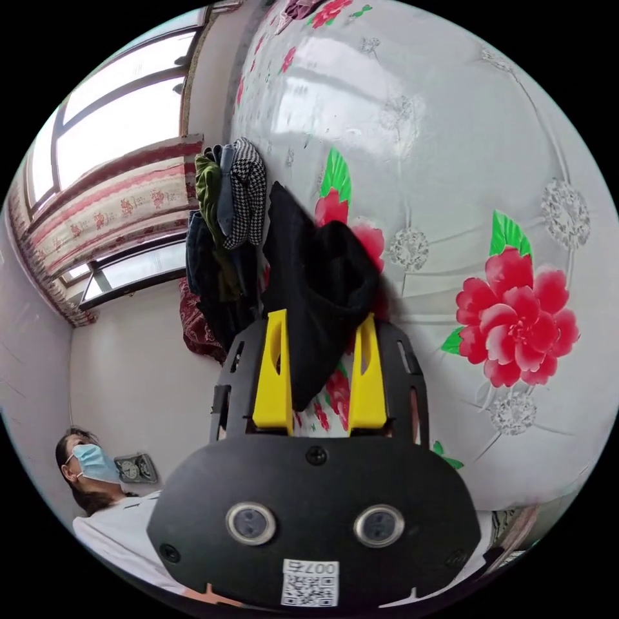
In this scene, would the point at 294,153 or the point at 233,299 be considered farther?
the point at 233,299

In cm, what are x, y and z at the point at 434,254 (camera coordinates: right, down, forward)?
(7.2, -3.5, 8.7)

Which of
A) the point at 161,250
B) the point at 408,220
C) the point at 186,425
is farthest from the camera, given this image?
the point at 161,250

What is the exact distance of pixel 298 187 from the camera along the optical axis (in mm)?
210

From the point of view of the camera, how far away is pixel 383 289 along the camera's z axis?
132 millimetres

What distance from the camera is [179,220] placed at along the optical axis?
43.26 inches

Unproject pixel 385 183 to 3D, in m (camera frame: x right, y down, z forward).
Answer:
(0.052, -0.092, 0.101)

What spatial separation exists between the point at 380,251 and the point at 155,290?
6.915ft

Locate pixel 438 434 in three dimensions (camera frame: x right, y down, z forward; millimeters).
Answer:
(98, 91, 100)

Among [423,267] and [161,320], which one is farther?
[161,320]

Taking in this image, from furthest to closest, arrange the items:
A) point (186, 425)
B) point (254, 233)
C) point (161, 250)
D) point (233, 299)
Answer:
1. point (161, 250)
2. point (186, 425)
3. point (233, 299)
4. point (254, 233)

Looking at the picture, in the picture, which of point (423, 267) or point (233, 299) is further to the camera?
point (233, 299)

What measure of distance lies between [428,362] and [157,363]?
179.5cm

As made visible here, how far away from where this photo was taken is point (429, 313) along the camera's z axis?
10.0cm

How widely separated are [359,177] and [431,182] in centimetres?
6.5

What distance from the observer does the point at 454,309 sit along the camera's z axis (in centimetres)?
8.4

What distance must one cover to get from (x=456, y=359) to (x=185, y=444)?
1634 millimetres

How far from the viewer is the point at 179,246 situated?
1380 mm

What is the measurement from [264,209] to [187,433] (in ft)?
5.02

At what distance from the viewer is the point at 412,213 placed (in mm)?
92

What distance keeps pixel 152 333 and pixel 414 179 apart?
6.334ft

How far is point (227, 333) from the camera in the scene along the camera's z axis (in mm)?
793

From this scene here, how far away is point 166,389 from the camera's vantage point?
1113mm
